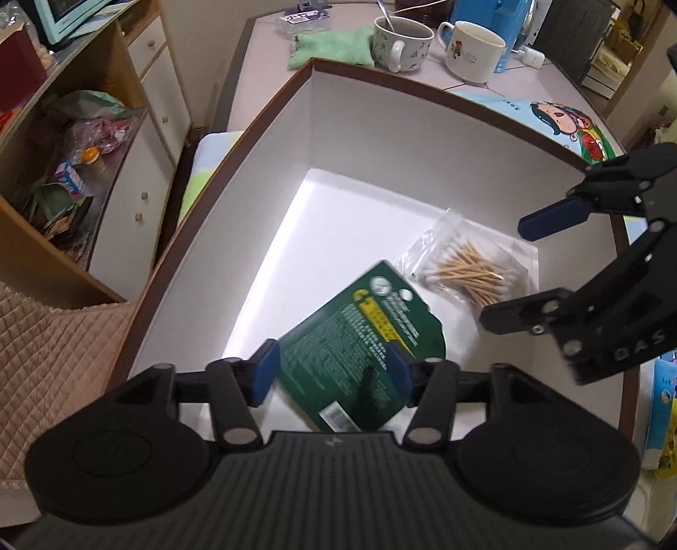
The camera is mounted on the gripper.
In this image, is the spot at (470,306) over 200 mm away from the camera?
Yes.
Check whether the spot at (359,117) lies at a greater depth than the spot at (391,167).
No.
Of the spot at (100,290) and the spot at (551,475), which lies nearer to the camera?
In the depth comparison of the spot at (100,290) and the spot at (551,475), the closer one is the spot at (551,475).
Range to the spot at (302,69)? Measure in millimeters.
Seen from the camera, the spot at (302,69) lies at a depth of 178 mm.
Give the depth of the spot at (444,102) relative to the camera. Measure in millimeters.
The estimated depth of the spot at (444,102) from the camera is 183 mm.
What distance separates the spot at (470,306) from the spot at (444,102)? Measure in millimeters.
The estimated distance from the spot at (444,102) to the spot at (470,306) is 157 mm.
